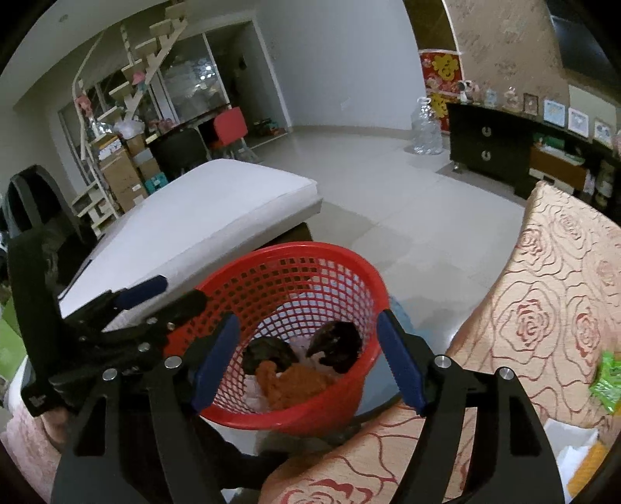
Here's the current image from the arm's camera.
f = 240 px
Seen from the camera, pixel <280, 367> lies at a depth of 27 cm.
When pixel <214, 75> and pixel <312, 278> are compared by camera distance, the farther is pixel <214, 75>.
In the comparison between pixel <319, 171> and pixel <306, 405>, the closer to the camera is pixel <306, 405>.
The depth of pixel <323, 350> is 25 cm.
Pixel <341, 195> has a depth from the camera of 133 cm.
